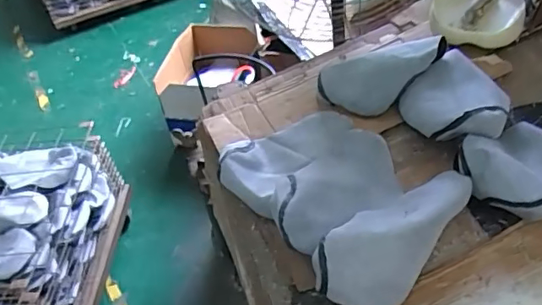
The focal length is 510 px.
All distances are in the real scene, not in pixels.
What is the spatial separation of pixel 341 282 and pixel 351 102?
417 mm

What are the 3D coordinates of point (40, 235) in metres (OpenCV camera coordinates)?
(-0.631, 0.230, 1.449)

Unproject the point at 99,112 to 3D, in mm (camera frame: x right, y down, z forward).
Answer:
(-832, -191, 2571)

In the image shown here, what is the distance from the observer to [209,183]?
52.20 inches

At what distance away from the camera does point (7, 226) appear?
147.8 centimetres

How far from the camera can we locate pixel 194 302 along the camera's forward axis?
166.0 centimetres

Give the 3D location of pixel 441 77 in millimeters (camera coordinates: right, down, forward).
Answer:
(329, -144, 964)

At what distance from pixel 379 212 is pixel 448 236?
0.393ft

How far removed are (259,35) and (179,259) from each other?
2.688ft

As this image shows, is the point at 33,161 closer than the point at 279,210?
No

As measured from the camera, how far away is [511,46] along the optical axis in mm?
1098

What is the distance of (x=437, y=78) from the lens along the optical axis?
3.158 ft

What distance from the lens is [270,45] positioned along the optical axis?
169.8 cm

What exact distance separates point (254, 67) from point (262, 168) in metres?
0.644

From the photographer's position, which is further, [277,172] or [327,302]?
[277,172]

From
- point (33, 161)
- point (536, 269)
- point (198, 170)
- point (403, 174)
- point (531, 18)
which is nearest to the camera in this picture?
point (536, 269)

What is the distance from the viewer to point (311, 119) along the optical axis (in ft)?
3.377

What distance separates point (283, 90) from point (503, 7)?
0.508 metres

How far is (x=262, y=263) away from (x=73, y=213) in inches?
35.56

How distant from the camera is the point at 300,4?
1414 millimetres

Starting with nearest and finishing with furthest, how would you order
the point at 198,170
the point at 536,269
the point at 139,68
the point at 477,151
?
the point at 536,269, the point at 477,151, the point at 198,170, the point at 139,68

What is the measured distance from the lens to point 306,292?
2.580 ft

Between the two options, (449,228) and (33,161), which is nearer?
(449,228)
